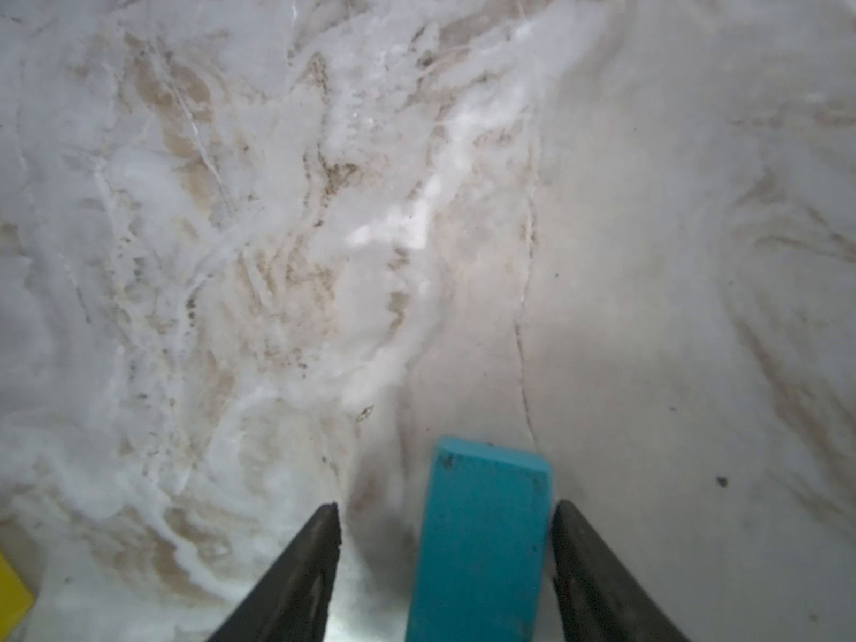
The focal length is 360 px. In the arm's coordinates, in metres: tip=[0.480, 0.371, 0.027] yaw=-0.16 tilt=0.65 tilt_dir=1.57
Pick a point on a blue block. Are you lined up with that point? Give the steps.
Blue block: pixel (487, 509)
Going straight down, the gripper lands at: (448, 523)
Offset right in the image ≈ 0.010 m
Offset up in the image ≈ 0.008 m
Image right, in the arm's axes = (cos(yaw), sin(yaw)) = (cos(-0.16), sin(-0.16)) = (0.987, -0.159)
Image up, in the arm's axes = (-sin(yaw), cos(yaw)) = (0.159, 0.987)
Move = offset right × image right + offset up × image up = 0.010 × (0.987, -0.159) + 0.008 × (0.159, 0.987) = (0.011, 0.006) m
New position = tip + move = (0.480, 0.371) + (0.011, 0.006) = (0.491, 0.377) m
Length of the move = √(0.011² + 0.006²) = 0.013 m
Lined up (within 0.02 m)? 0.013 < 0.02, so yes
